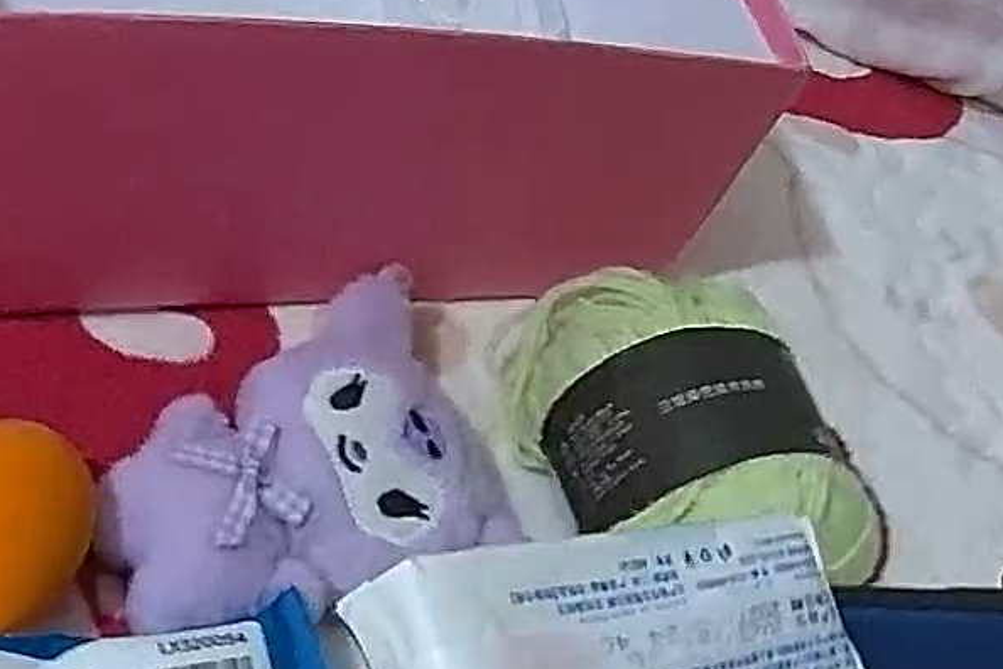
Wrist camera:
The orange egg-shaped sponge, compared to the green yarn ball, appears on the left side in the image.
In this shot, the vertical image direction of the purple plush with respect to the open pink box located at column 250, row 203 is down.
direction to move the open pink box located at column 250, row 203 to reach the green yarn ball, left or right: right
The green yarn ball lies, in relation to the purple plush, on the right side of it in the image.
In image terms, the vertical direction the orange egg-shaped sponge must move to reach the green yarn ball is up.
